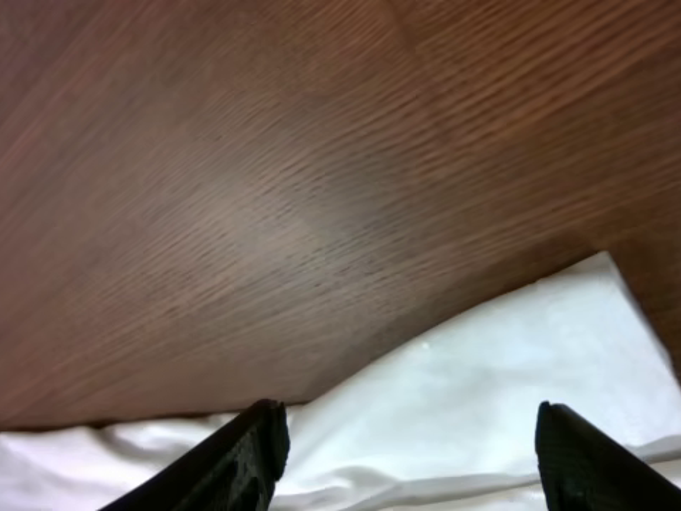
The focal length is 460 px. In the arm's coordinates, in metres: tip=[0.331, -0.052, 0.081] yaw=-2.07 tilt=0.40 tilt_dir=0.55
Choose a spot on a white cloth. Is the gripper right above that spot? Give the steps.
White cloth: pixel (413, 439)
Where the gripper would land: (489, 301)
Error right in the picture ~ -0.031 m
Error up in the picture ~ -0.069 m
Picture right, in the arm's axes = (cos(yaw), sin(yaw)) = (cos(-2.07), sin(-2.07)) = (-0.479, -0.878)
Picture up, in the arm's axes = (-sin(yaw), cos(yaw)) = (0.878, -0.479)
Move = error right * picture right + error up * picture up = -0.031 * (-0.479, -0.878) + (-0.069) * (0.878, -0.479) = (-0.046, 0.060) m
Goal = tip + move = (0.331, -0.052) + (-0.046, 0.060) = (0.285, 0.008) m
Distance to move = sqrt((-0.046)**2 + 0.060**2) = 0.076 m
Lined up (within 0.02 m)? 0.076 >= 0.02, so no
